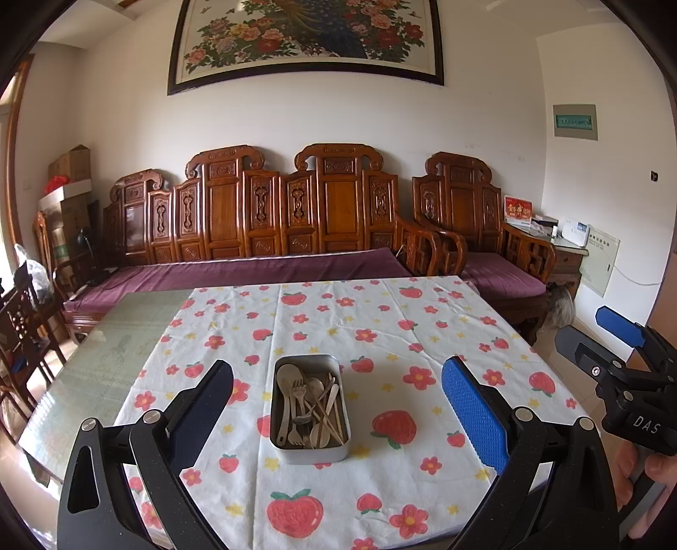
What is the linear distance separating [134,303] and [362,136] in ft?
4.829

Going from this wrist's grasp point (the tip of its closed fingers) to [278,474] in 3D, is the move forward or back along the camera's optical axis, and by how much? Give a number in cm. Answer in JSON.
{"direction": "forward", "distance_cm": 18.9}

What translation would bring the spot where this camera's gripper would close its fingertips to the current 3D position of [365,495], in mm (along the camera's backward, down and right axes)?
(-159, 267, 40)

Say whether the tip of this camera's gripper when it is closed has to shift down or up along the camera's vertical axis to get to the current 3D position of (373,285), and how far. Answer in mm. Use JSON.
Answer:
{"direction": "up", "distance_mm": 44}

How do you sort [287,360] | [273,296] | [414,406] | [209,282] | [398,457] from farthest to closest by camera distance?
[209,282] → [273,296] → [287,360] → [414,406] → [398,457]

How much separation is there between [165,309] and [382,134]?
1472mm

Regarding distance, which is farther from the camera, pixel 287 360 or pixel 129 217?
pixel 129 217

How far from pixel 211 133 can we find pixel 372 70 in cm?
106.6

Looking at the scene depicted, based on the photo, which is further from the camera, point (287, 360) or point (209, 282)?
point (209, 282)

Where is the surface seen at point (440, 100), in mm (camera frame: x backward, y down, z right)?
(-1282, -1232, 670)

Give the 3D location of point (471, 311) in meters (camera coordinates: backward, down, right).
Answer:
(-0.736, 0.072, 0.418)

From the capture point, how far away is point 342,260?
4.531 feet

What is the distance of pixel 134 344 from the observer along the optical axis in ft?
1.855

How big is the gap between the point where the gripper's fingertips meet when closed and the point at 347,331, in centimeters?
53.6

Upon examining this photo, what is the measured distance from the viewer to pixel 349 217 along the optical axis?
1.485 metres

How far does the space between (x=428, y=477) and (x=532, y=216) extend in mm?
2046

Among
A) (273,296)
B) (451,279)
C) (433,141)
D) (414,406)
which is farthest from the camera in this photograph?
(433,141)

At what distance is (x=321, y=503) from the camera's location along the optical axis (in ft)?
0.910

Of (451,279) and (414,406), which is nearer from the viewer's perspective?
(414,406)

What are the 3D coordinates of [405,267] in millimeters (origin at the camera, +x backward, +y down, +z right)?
(-1358, -111, 363)

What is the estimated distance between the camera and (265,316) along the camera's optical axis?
0.717 meters

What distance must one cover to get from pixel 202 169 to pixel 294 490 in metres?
1.645

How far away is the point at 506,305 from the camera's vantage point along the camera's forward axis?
1.085 meters

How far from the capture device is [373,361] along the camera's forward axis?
0.561m

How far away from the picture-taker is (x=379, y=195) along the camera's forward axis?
147.2cm

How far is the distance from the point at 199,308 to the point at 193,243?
88.7cm

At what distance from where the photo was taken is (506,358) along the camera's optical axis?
537mm
